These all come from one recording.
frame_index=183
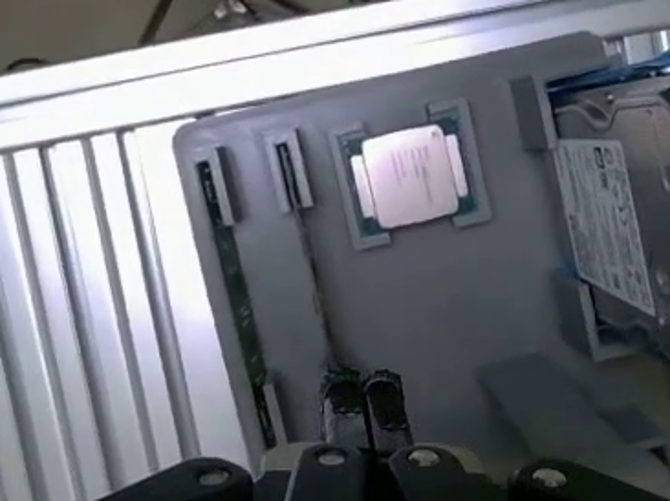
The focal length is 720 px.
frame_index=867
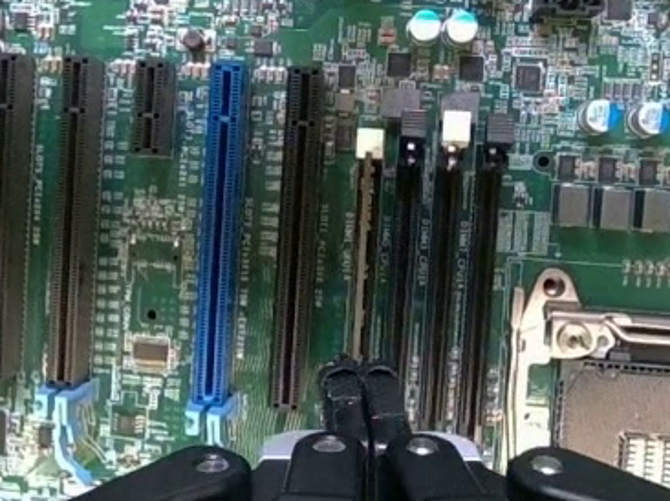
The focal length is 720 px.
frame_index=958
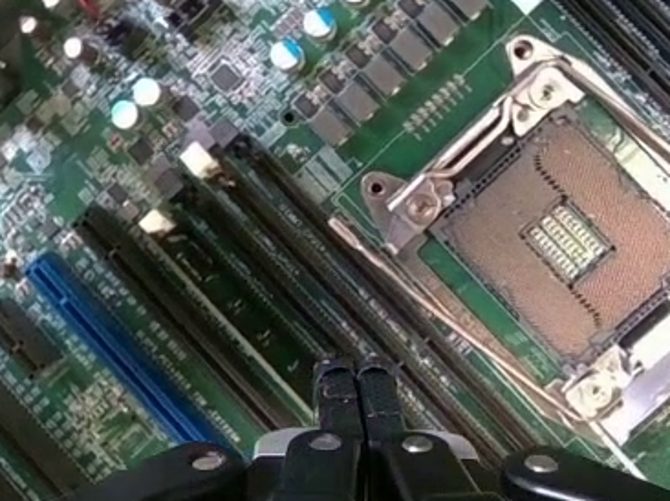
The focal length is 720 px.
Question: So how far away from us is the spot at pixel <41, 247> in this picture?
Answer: 8.5 inches

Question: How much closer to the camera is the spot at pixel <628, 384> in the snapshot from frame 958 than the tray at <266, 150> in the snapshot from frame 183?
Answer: 5.1 inches

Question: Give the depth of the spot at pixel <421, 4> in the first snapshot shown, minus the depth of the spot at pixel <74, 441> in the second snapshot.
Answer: 5.3 inches

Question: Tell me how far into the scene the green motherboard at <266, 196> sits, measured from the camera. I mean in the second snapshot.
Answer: 7.7 inches

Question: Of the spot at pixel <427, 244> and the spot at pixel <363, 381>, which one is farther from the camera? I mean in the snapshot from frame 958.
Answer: The spot at pixel <427, 244>

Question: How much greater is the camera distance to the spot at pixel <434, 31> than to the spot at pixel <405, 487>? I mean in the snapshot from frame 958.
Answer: 3.6 inches

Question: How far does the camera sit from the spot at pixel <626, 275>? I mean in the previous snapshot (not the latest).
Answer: 7.5 inches

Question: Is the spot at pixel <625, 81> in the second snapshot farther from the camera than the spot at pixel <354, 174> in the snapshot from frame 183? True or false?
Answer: False

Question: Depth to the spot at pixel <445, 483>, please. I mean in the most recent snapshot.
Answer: 4.1 inches

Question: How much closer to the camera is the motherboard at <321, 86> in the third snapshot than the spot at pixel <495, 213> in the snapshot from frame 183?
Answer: 5.3 inches

